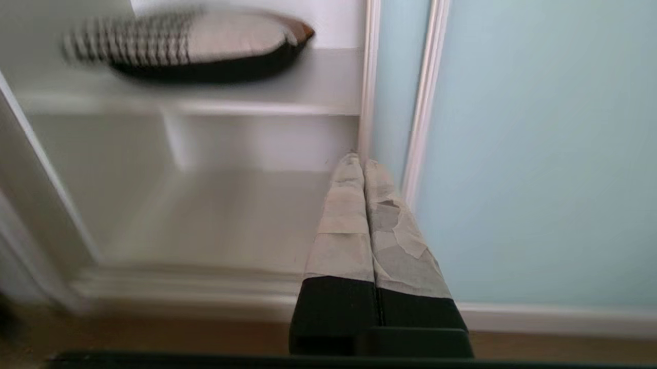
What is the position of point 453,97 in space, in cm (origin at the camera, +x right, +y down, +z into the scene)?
(17.8, -12.6, 47.4)

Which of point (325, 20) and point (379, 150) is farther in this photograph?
point (325, 20)

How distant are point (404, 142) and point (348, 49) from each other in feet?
1.389

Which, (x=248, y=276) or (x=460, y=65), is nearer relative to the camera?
(x=460, y=65)

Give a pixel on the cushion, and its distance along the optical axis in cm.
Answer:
(189,43), 58.3 cm

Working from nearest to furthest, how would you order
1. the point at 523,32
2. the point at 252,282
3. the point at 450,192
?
the point at 523,32
the point at 450,192
the point at 252,282

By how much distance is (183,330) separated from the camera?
0.805 metres

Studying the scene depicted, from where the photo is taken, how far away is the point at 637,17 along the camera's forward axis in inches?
15.78

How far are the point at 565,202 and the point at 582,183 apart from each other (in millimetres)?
42

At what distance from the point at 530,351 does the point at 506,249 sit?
315 mm

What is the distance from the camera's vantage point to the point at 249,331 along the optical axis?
2.690ft

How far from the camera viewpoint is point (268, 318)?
827mm

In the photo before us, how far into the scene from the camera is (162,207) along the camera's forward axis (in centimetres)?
103.1

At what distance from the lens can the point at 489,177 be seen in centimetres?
54.7

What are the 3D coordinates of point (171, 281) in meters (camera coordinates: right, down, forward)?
(-0.401, 0.243, 0.838)

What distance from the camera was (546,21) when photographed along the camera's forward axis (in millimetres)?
407

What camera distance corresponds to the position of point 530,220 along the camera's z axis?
593mm

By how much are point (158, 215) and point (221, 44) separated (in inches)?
24.97
